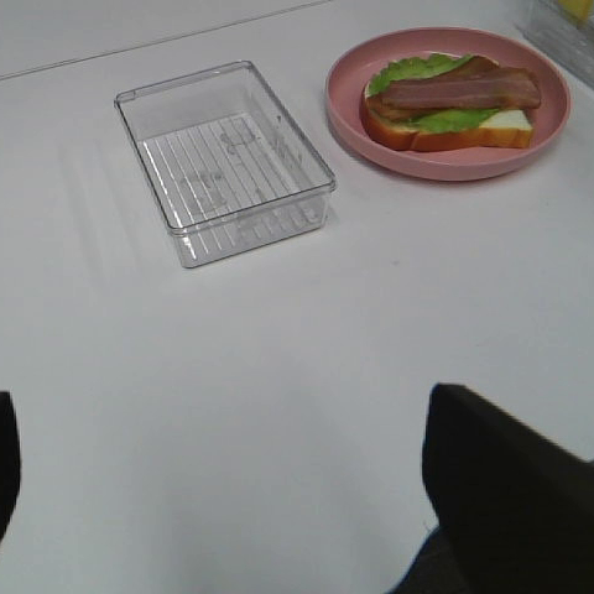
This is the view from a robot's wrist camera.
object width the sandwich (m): 0.152
